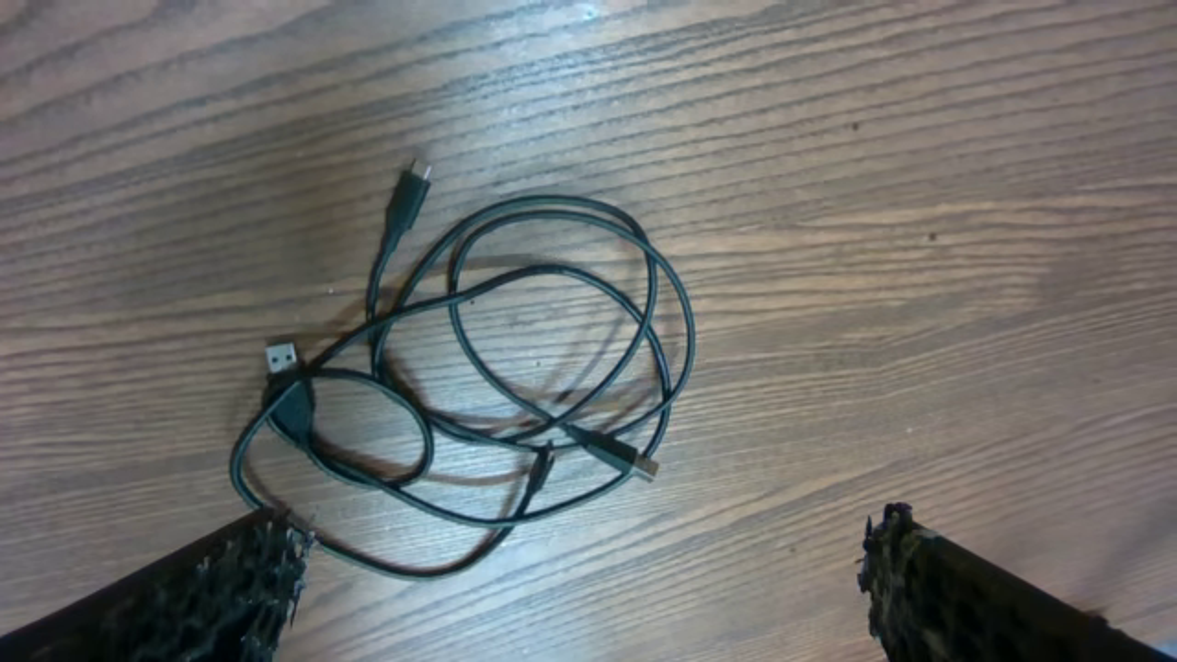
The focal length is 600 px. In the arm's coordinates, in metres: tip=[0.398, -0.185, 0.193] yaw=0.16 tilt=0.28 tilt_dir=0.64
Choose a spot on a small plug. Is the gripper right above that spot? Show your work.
Small plug: at (420, 177)
Spot straight below the gripper: (484, 268)
Offset right in the picture ≈ -0.026 m
Offset up in the picture ≈ 0.042 m
Picture right, in the arm's axes = (cos(yaw), sin(yaw)) = (cos(0.16), sin(0.16)) = (0.987, 0.159)
Picture up, in the arm's axes = (-sin(yaw), cos(yaw)) = (-0.159, 0.987)
Move = offset right × picture right + offset up × picture up = -0.026 × (0.987, 0.159) + 0.042 × (-0.159, 0.987) = (-0.032, 0.037) m
New position = tip + move = (0.398, -0.185) + (-0.032, 0.037) = (0.366, -0.148) m
Length of the move = √((-0.032)² + 0.037²) = 0.049 m
Lined up (within 0.02 m)? 0.049 ≥ 0.02, so no
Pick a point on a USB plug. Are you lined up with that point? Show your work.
USB plug: at (282, 355)
Spot straight below the gripper: (484, 268)
Offset right in the picture ≈ -0.092 m
Offset up in the picture ≈ -0.036 m
Picture right, in the arm's axes = (cos(yaw), sin(yaw)) = (cos(0.16), sin(0.16)) = (0.987, 0.159)
Picture up, in the arm's axes = (-sin(yaw), cos(yaw)) = (-0.159, 0.987)
Move = offset right × picture right + offset up × picture up = -0.092 × (0.987, 0.159) + (-0.036) × (-0.159, 0.987) = (-0.085, -0.050) m
New position = tip + move = (0.398, -0.185) + (-0.085, -0.050) = (0.313, -0.235) m
Length of the move = √((-0.085)² + (-0.050)²) = 0.099 m
Lined up (within 0.02 m)? 0.099 ≥ 0.02, so no
